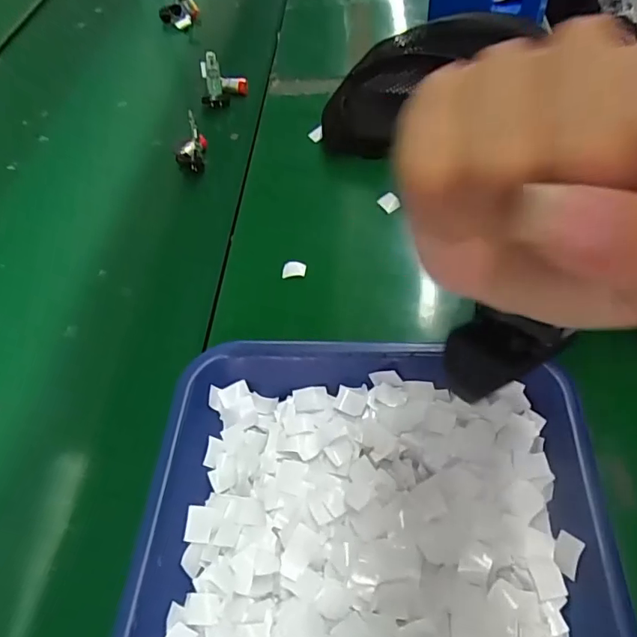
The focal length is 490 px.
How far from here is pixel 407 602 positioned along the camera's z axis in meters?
0.260

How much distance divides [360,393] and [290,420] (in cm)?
5.0

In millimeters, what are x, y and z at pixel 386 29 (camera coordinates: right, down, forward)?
(95, -405, 689)

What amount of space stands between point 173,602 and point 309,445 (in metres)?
0.114

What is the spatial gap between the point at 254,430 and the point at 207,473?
0.040m

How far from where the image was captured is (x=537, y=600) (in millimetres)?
251

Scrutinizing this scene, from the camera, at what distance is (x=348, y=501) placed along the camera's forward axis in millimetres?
289

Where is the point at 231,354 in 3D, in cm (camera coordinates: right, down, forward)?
(-5.9, 2.5, 33.8)

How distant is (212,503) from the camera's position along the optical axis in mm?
305

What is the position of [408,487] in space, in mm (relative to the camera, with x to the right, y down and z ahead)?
(52, 98, 286)

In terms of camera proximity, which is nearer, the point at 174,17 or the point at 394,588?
the point at 394,588

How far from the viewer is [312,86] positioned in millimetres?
593

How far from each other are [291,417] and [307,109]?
0.376 m

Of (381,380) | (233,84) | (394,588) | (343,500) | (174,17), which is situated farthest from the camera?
(174,17)

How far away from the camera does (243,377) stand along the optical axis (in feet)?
1.130

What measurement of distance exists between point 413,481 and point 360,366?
0.270 feet

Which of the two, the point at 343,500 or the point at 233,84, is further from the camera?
the point at 233,84

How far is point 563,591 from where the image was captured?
25.4cm

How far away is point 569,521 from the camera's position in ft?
0.874

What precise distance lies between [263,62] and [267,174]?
0.952 ft

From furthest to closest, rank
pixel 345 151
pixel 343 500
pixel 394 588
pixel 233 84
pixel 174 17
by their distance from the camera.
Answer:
pixel 174 17 → pixel 233 84 → pixel 345 151 → pixel 343 500 → pixel 394 588

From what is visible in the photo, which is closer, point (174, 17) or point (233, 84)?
point (233, 84)

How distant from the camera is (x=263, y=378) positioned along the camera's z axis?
344 millimetres
